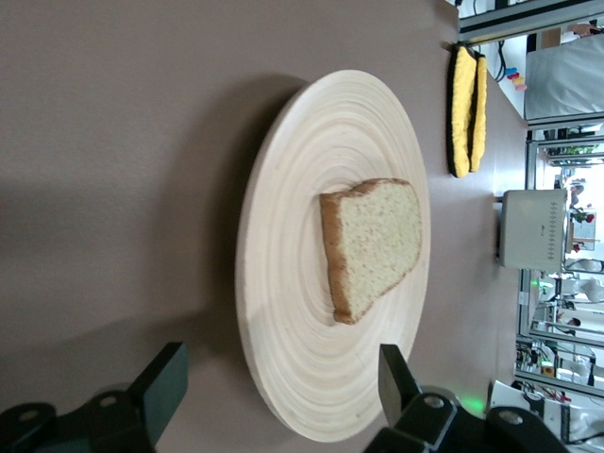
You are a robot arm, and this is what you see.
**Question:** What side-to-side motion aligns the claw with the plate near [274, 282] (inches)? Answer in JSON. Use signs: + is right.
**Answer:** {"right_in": -0.4}

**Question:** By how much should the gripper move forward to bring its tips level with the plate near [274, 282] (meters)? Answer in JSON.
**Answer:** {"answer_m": 0.089}

